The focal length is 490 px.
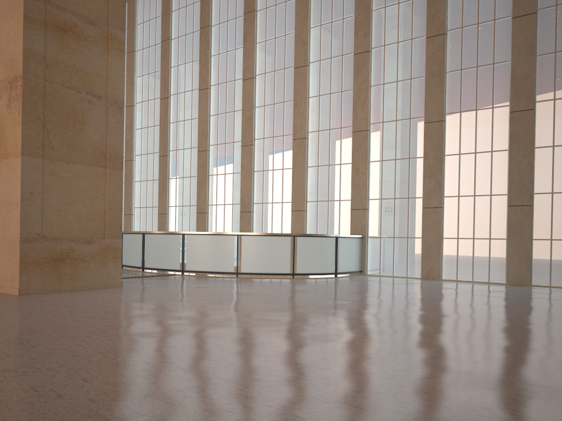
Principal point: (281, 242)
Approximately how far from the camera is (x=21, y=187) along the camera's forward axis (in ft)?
40.0

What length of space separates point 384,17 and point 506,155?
8.19 meters

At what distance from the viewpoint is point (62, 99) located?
1307 centimetres

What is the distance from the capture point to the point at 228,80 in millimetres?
26573

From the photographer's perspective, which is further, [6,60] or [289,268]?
[289,268]

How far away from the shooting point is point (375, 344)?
7.21m

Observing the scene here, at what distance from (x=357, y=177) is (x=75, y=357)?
1734 centimetres

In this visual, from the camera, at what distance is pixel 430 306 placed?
455 inches

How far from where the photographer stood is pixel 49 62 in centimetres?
1275

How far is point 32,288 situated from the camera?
40.9ft

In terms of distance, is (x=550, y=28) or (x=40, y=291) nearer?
(x=40, y=291)

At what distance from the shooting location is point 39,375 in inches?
208

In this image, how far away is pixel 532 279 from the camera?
17.8 meters

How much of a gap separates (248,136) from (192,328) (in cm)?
1864

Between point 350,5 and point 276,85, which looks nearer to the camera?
point 350,5

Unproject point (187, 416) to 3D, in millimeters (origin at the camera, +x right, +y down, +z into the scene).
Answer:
(-801, 1495, 4155)

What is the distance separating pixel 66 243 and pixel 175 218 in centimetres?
1579

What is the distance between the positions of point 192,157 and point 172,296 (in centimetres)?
1703

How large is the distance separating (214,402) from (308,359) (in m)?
1.93

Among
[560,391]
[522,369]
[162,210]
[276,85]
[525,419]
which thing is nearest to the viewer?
[525,419]

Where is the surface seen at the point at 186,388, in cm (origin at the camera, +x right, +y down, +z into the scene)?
(-96, 149, 494)

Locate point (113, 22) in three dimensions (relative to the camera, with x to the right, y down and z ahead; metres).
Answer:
(-4.92, -6.47, 14.25)

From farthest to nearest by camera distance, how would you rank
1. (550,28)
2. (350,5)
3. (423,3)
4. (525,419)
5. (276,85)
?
1. (276,85)
2. (350,5)
3. (423,3)
4. (550,28)
5. (525,419)
